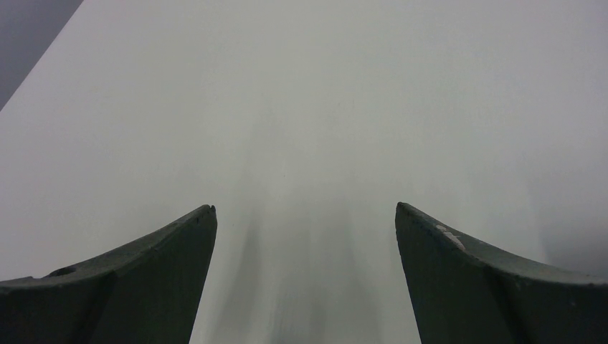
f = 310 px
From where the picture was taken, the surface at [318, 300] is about 0.19 m away.
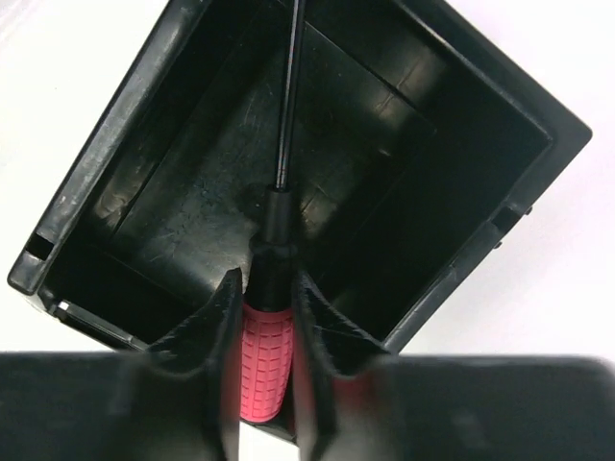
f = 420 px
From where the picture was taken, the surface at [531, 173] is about 0.13 m away.
